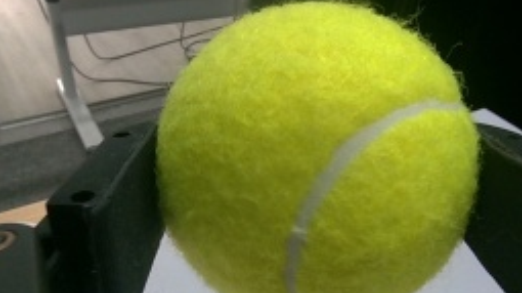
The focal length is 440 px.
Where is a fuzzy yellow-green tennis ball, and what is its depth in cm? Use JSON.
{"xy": [316, 148], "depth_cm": 7.8}
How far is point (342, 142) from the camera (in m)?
0.08
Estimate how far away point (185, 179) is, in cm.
8.9
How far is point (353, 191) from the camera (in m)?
0.08
